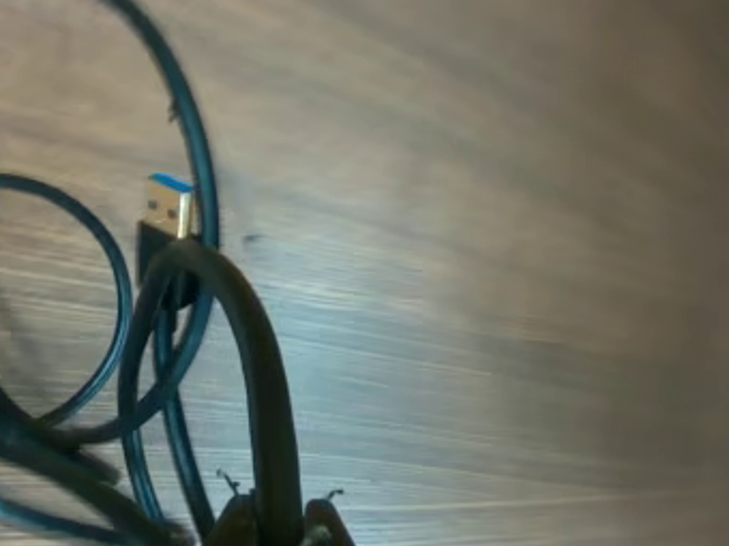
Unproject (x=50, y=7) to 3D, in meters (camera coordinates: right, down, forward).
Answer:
(-0.130, -0.110, 0.276)

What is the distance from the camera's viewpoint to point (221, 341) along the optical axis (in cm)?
35.0

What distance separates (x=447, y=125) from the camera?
42.5 cm

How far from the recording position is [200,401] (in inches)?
13.62

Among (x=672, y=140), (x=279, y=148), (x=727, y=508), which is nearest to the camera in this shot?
(x=279, y=148)

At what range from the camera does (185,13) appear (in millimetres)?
314

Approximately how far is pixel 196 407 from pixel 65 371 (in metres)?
0.071

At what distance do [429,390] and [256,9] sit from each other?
25.0cm

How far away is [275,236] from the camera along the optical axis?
360 mm

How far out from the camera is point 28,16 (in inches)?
10.67

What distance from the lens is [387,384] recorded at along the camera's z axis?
0.425 m

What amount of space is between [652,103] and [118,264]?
43.0 centimetres

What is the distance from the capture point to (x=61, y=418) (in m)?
0.301

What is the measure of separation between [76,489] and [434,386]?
0.231 meters

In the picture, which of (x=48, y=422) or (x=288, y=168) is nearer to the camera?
(x=48, y=422)

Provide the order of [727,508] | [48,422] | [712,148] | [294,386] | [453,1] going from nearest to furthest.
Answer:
[48,422]
[294,386]
[453,1]
[712,148]
[727,508]

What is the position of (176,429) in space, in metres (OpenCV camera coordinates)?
(-0.094, 0.078, 0.336)

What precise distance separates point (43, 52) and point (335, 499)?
0.288m

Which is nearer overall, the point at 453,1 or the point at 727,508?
the point at 453,1

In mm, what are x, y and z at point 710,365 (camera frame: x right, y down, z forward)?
(316, 86, 676)

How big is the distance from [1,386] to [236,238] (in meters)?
0.130

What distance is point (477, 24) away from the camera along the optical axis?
430 millimetres

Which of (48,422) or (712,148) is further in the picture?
(712,148)
